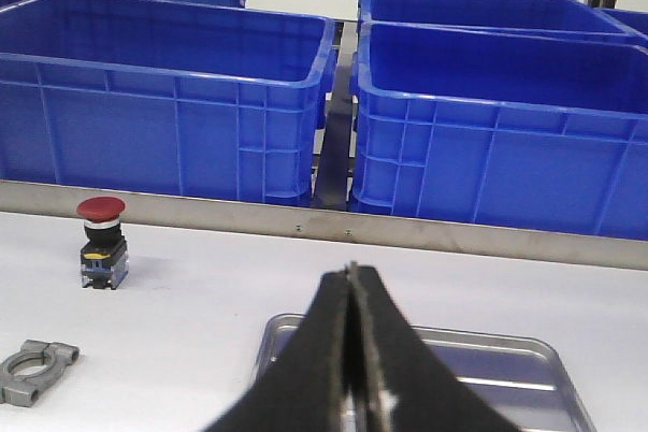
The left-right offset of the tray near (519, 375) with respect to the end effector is 5.2 inches to the right.
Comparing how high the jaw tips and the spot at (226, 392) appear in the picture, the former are higher.
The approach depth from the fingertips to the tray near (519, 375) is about 8.9 inches.
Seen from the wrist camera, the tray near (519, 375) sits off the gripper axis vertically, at 8.8 inches down.
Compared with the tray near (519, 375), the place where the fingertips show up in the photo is higher.
